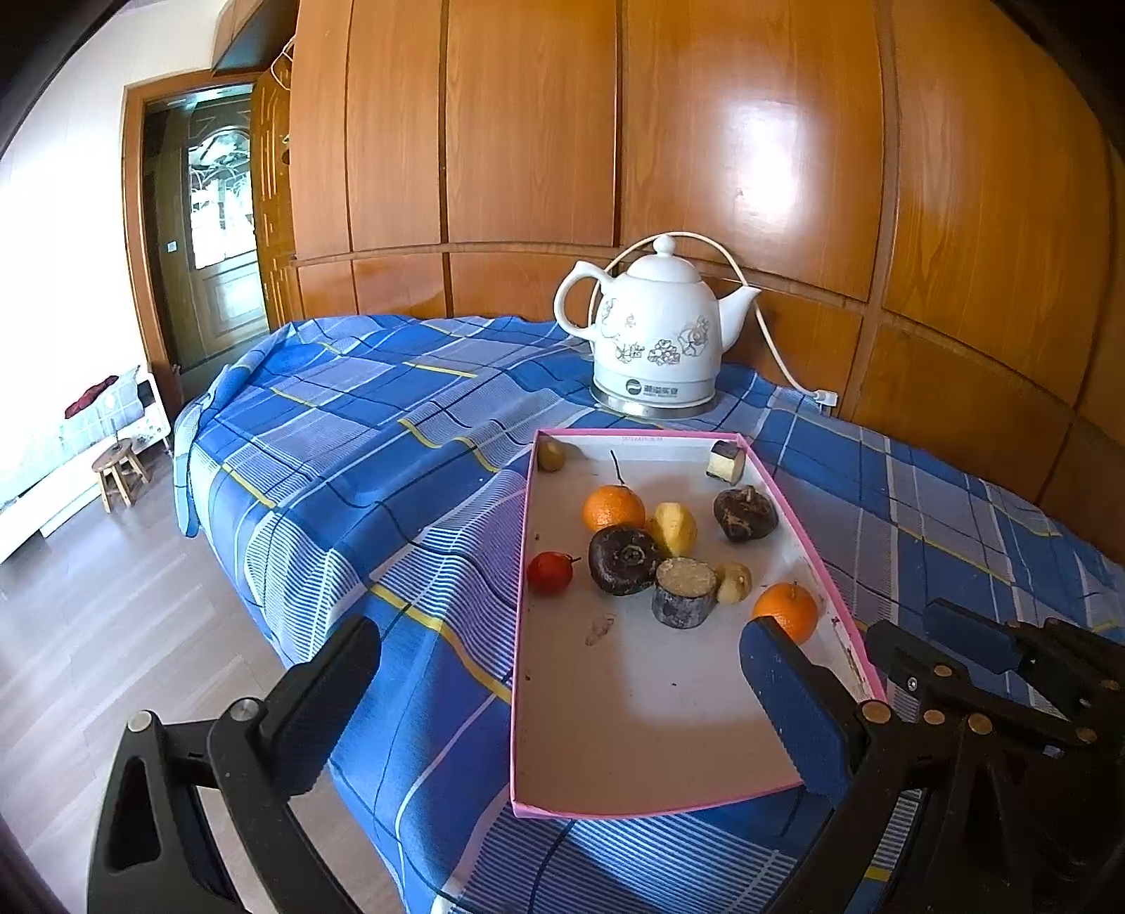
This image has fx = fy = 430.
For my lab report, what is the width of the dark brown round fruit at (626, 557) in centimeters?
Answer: 4.3 centimeters
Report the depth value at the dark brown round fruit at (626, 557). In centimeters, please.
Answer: 25.1 centimeters
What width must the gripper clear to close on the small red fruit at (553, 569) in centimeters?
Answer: 2.7 centimeters
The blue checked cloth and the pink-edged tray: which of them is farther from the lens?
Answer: the blue checked cloth
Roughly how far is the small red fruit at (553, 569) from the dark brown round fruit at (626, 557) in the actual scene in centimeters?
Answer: 4.4 centimeters
